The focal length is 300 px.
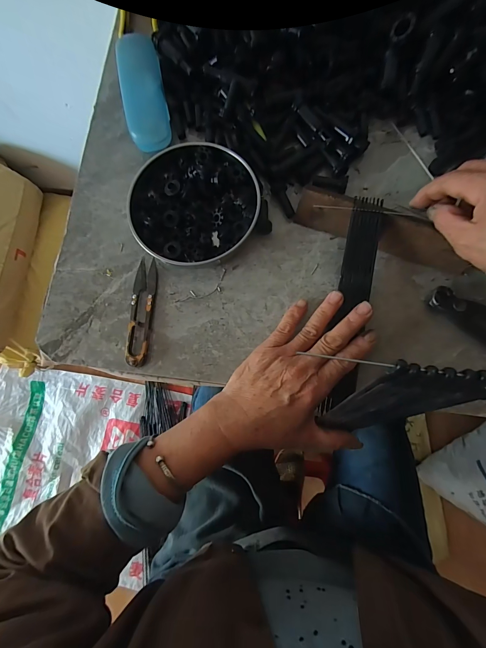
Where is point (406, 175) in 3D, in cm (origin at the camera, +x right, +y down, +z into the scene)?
(18.6, -16.8, 33.4)

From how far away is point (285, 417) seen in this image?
0.259 metres

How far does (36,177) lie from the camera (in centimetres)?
110.0

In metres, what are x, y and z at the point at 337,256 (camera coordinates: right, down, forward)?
(0.102, -0.073, 0.320)

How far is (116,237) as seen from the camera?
0.341m

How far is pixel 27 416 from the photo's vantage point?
1.085m

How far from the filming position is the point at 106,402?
107.7cm

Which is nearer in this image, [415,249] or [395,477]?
[415,249]

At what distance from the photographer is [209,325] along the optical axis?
31.5 cm

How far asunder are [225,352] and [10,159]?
3.991 feet

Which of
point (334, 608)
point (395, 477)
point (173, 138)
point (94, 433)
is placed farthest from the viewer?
point (94, 433)

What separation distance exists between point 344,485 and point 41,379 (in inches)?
43.32

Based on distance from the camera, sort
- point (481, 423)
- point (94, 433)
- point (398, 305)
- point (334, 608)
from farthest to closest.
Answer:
1. point (94, 433)
2. point (481, 423)
3. point (398, 305)
4. point (334, 608)

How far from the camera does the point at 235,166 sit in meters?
0.321

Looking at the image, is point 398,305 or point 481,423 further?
point 481,423

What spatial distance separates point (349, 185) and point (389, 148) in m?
0.067

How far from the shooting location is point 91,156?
14.49 inches

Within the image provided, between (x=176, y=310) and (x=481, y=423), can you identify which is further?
(x=481, y=423)

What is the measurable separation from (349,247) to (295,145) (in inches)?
5.75

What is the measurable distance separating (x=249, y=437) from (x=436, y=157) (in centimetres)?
36.5

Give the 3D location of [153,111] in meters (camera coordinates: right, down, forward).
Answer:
(-0.106, -0.250, 0.349)

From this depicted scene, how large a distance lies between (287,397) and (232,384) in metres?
0.056

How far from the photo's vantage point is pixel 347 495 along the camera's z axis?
1.538 feet
